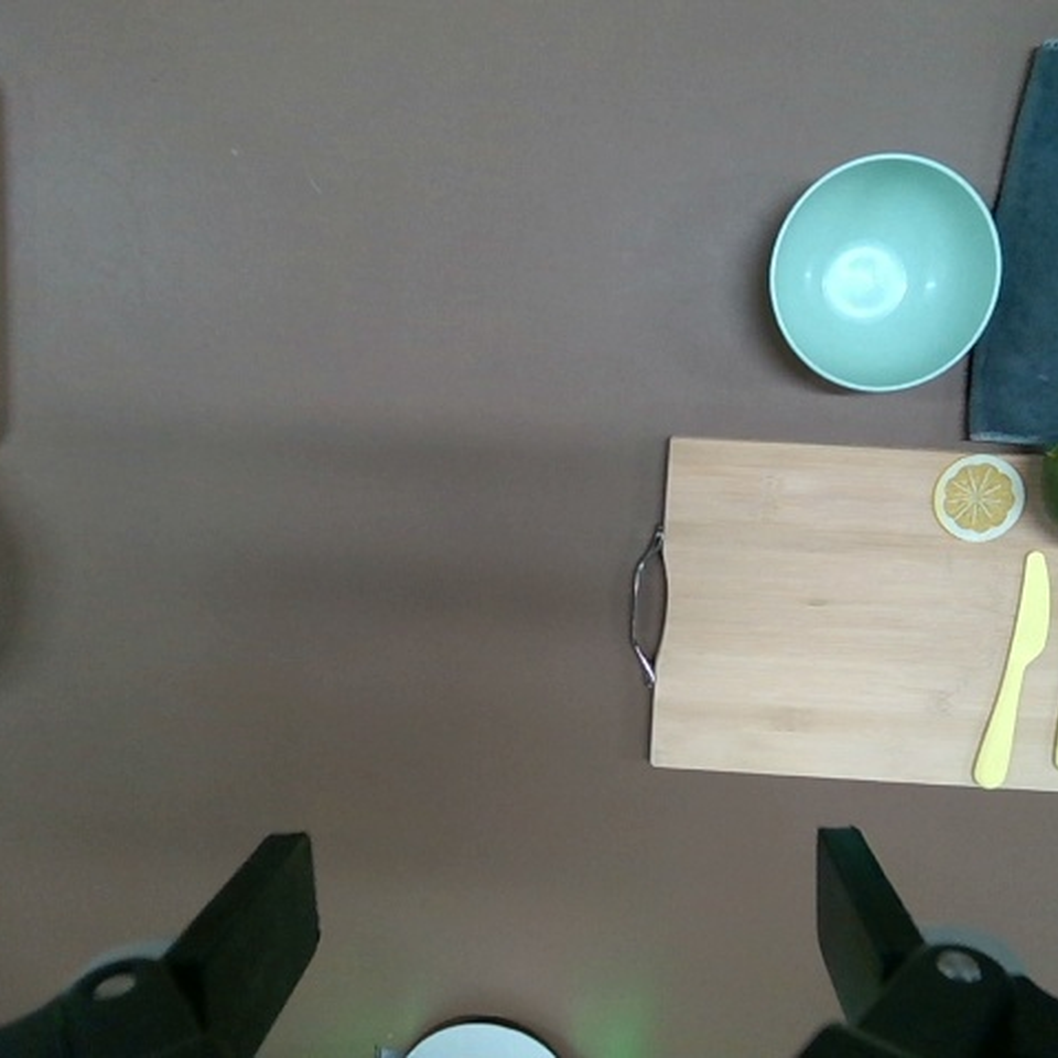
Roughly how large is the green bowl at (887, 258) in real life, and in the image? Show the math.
Actual span ≈ 13.6 cm
Opposite edges: (884, 155), (884, 391)
Apparent span = 391 − 155 = 236 px
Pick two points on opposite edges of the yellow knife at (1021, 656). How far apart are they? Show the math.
Actual span ≈ 16.8 cm
Opposite edges: (989, 788), (1046, 559)
Apparent span = √((1046 − 989)² + (788 − 559)²) = 236 px
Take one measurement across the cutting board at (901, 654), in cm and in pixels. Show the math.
Actual span ≈ 23.6 cm
Opposite edges: (894, 781), (914, 451)
Apparent span = √((914 − 894)² + (781 − 451)²) = 331 px
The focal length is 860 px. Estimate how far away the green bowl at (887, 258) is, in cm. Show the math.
Distance = focal length × actual span / apparent span = 860 × 13.6 / 236 = 49.6 cm
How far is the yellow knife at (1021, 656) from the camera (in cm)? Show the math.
Distance = focal length × actual span / apparent span = 860 × 16.8 / 236 = 61.2 cm
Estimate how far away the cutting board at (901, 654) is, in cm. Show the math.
Distance = focal length × actual span / apparent span = 860 × 23.6 / 331 = 61.3 cm
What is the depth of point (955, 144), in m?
0.53
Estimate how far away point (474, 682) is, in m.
0.61
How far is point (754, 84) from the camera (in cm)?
52.3
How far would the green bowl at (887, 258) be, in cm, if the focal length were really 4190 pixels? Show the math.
Distance = focal length × actual span / apparent span = 4190 × 13.6 / 236 = 241.5 cm
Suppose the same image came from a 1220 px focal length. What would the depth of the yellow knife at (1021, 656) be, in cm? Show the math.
Distance = focal length × actual span / apparent span = 1220 × 16.8 / 236 = 86.8 cm
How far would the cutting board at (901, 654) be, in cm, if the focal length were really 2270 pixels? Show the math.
Distance = focal length × actual span / apparent span = 2270 × 23.6 / 331 = 161.8 cm
